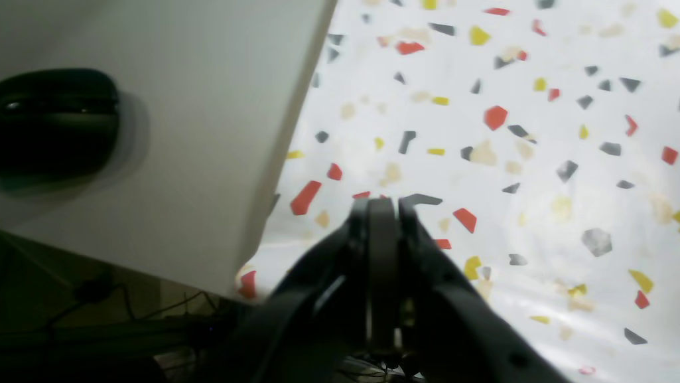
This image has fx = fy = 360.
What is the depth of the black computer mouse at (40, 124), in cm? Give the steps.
Real span ≈ 6.9 cm
Opposite edges: (37, 71), (45, 185)
Span in pixels = √((45 - 37)² + (185 - 71)²) = 114 px
Distance from the camera = focal length · real span / span in pixels = 360 · 6.9 / 114 = 21.8 cm
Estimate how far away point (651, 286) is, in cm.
17.6
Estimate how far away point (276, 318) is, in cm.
7.3
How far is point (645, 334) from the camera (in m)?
0.17
